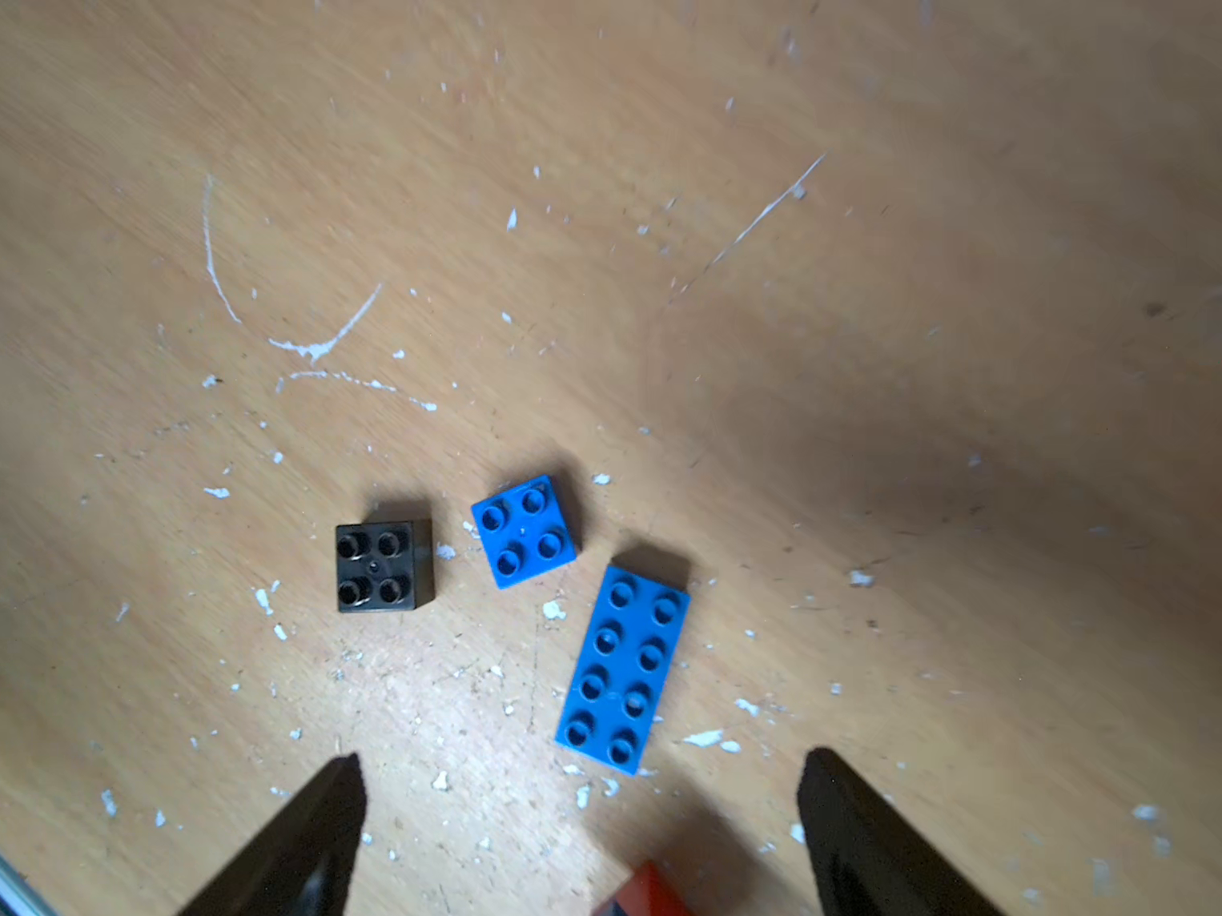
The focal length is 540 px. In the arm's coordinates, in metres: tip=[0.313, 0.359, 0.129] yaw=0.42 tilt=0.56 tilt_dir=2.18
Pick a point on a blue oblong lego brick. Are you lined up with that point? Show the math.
Blue oblong lego brick: at (625, 658)
Where the gripper would land: (602, 653)
Offset right in the image ≈ 0.008 m
Offset up in the image ≈ -0.001 m
Image right, in the arm's axes = (cos(yaw), sin(yaw)) = (cos(0.42), sin(0.42)) = (0.913, 0.408)
Image up, in the arm's axes = (-sin(yaw), cos(yaw)) = (-0.408, 0.913)
Move = offset right · image right + offset up · image up = 0.008 · (0.913, 0.408) + (-0.001) · (-0.408, 0.913) = (0.008, 0.002) m
Target = tip + move = (0.313, 0.359) + (0.008, 0.002) = (0.321, 0.361) m
Length of the move = √(0.008² + 0.002²) = 0.008 m
Lined up (within 0.02 m)? 0.008 < 0.02, so yes
